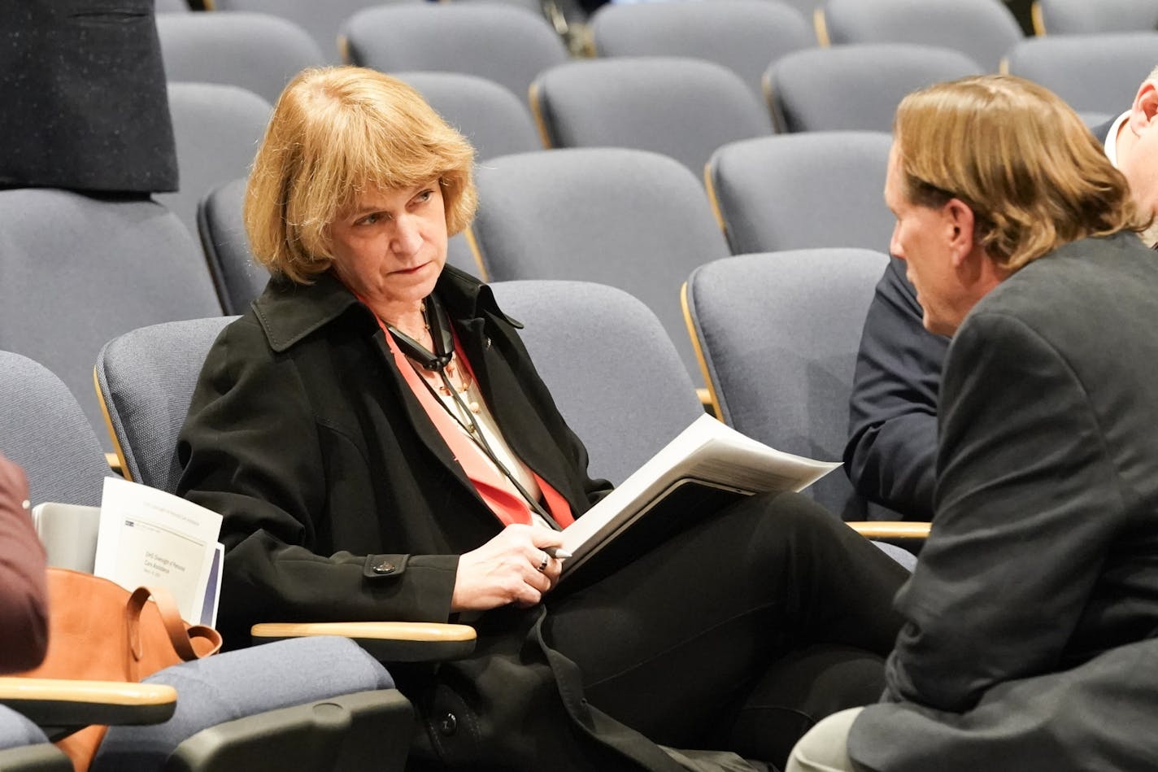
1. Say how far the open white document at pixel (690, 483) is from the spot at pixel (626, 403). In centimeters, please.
~55 cm
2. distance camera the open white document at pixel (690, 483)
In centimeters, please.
~236 cm
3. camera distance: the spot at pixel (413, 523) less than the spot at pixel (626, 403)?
yes
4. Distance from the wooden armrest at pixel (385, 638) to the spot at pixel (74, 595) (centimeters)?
~29 cm
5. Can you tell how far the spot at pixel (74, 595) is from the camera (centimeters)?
~214 cm
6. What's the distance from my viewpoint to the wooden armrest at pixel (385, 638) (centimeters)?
~225 cm
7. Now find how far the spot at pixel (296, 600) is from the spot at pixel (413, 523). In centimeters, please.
~18 cm
